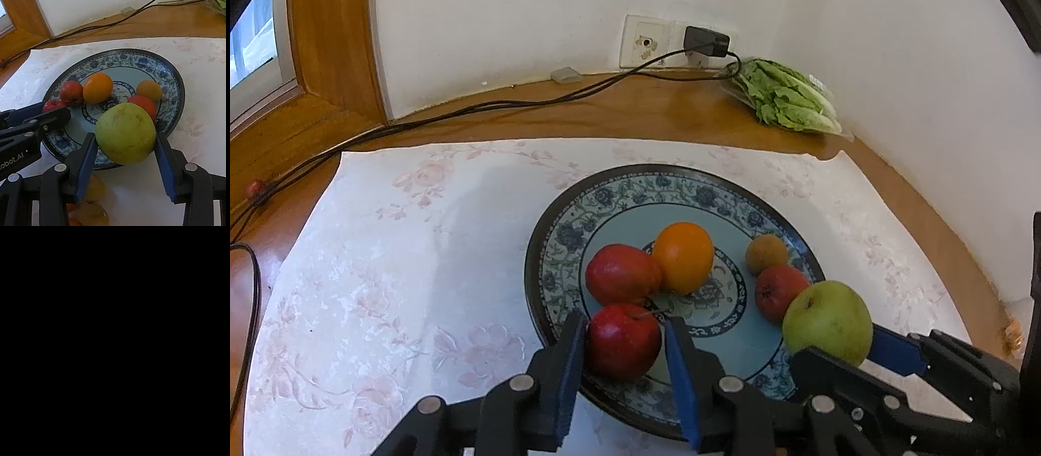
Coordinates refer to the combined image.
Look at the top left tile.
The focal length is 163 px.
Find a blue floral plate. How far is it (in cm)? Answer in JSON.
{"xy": [168, 73], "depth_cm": 19.1}
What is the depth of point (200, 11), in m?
0.352
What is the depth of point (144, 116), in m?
0.109
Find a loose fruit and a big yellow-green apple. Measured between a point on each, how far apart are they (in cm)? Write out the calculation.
Loose fruit: at (92, 216), depth ≈ 9.6 cm
Big yellow-green apple: at (125, 132), depth ≈ 10.0 cm
Difference across the image ≈ 7.3 cm
Depth difference = 10.0 − 9.6 = 0.4 cm
Total distance = √(difference across the image² + depth difference²) = √(7.3² + 0.4²) = 7.3 cm
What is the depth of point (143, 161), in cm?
13.9
